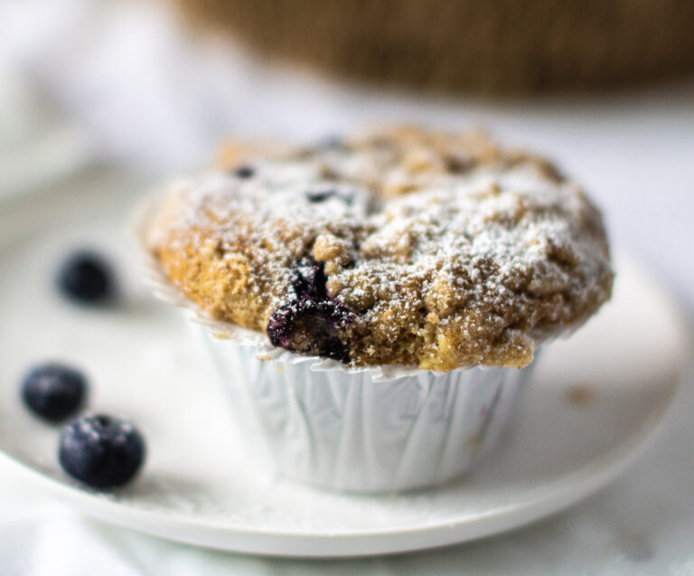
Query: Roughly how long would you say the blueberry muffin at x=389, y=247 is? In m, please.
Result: 0.075 m
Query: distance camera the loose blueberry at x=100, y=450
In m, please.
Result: 0.174 m
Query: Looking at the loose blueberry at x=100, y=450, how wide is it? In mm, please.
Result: 14 mm
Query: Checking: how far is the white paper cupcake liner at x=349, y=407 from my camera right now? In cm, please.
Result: 17.4 cm
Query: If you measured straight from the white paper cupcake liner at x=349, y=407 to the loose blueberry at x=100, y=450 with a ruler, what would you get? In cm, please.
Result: 4.0 cm
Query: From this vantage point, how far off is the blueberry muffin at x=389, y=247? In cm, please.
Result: 17.5 cm
